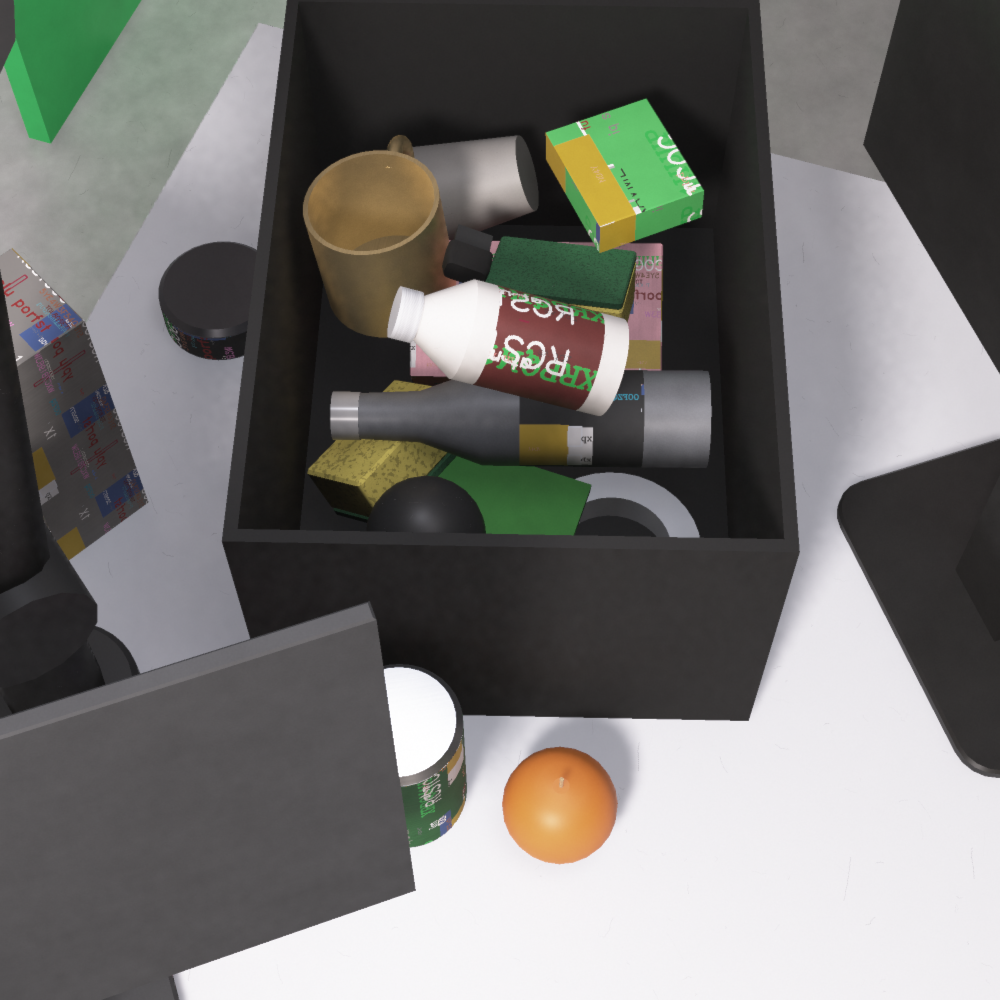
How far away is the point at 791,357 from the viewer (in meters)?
1.226

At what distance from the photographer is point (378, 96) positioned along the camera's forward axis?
1171mm

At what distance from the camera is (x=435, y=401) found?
1055mm

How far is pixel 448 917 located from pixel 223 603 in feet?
0.842

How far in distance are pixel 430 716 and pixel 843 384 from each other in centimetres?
42.4

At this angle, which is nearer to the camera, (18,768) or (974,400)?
(18,768)

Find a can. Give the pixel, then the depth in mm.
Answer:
[209,299], 1210 mm

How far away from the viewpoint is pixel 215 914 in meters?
0.810

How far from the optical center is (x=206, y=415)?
120.3cm

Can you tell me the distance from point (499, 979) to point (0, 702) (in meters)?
0.345

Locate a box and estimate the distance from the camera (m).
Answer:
[624, 175], 1.086 m

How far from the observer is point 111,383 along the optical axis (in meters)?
1.217

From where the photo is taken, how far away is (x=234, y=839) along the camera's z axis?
74.1 cm

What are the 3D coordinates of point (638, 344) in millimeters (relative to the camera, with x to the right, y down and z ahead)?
(92, -103, 1146)

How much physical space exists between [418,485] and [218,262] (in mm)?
290

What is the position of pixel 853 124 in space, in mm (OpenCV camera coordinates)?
(469, -499, 2299)

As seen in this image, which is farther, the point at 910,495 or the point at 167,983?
the point at 910,495

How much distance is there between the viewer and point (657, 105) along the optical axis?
1.172 m

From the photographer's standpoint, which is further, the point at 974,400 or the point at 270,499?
the point at 974,400
